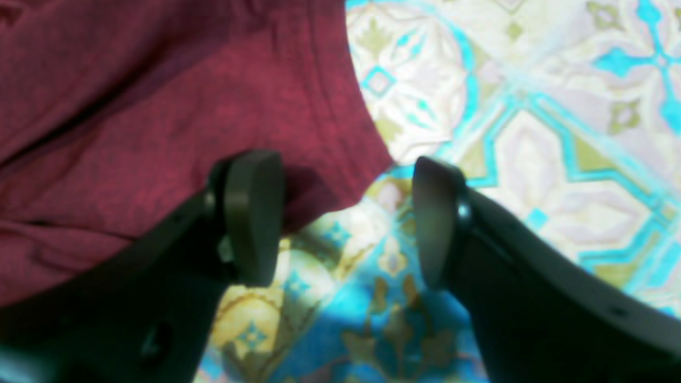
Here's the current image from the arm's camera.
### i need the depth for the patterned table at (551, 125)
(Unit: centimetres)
The camera is 13.6 centimetres from the patterned table at (551, 125).

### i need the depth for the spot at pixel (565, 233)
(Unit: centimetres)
The camera is 13.2 centimetres from the spot at pixel (565, 233).

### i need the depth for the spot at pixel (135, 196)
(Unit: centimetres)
The camera is 15.3 centimetres from the spot at pixel (135, 196).

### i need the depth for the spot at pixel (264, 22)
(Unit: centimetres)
The camera is 15.4 centimetres from the spot at pixel (264, 22).

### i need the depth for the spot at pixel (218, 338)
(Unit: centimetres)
The camera is 14.2 centimetres from the spot at pixel (218, 338).

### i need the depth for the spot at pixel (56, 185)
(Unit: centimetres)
The camera is 15.6 centimetres from the spot at pixel (56, 185).

